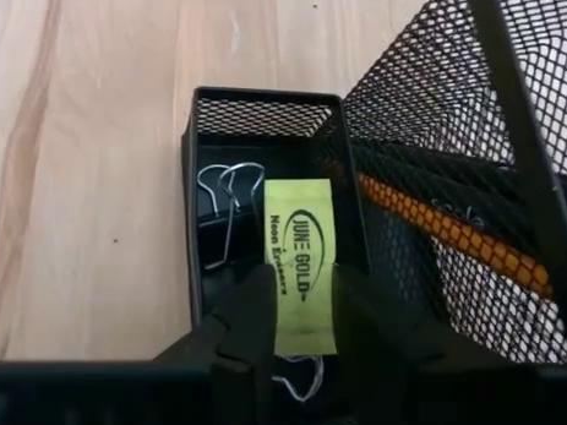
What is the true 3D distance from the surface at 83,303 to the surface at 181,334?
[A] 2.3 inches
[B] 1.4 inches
[B]
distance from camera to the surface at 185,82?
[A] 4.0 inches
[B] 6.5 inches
[B]
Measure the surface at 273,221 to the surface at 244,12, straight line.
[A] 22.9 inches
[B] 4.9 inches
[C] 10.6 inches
[B]
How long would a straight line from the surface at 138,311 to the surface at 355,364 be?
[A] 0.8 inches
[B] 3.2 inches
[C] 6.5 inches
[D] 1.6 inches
[B]
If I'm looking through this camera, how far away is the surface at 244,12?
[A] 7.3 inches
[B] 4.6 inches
[A]
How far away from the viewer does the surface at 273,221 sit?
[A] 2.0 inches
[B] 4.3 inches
[B]
